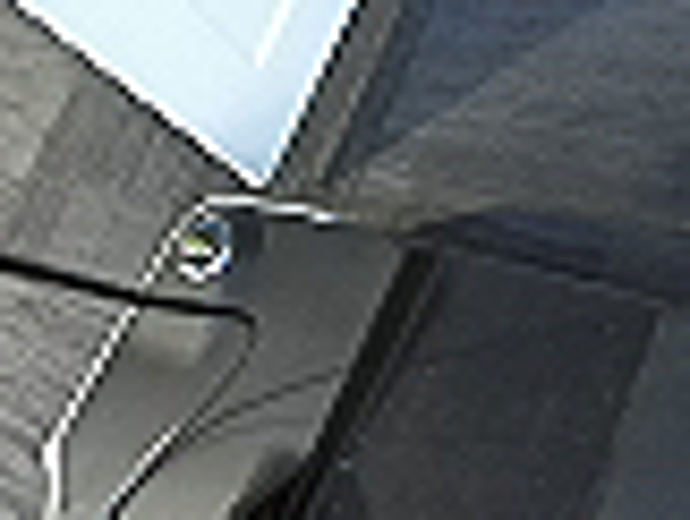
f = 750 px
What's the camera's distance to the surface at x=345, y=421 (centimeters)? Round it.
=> 55 cm
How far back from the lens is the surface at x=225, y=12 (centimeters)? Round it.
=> 80 cm
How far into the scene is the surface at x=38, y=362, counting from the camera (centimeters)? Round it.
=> 108 cm
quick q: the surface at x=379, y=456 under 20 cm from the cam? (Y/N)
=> N
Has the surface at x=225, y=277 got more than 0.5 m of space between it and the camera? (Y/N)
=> Y
